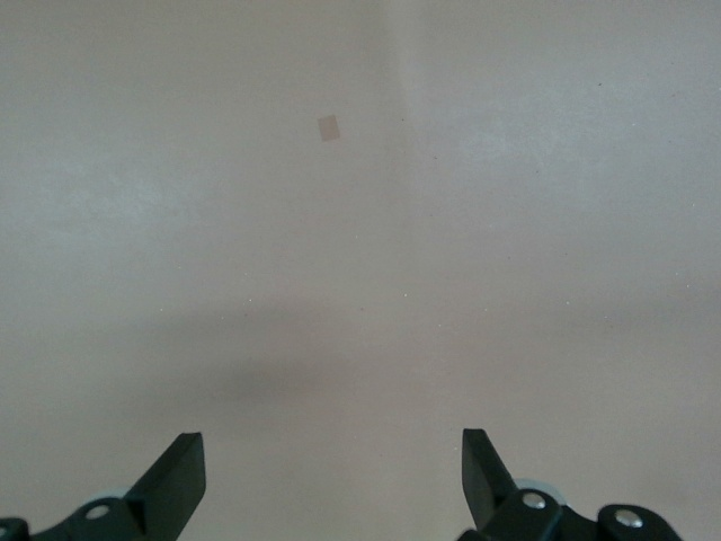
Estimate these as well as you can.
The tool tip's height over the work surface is 42.9 cm.
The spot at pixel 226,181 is 0.0 cm above the work surface.
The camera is 58.2 cm above the work surface.
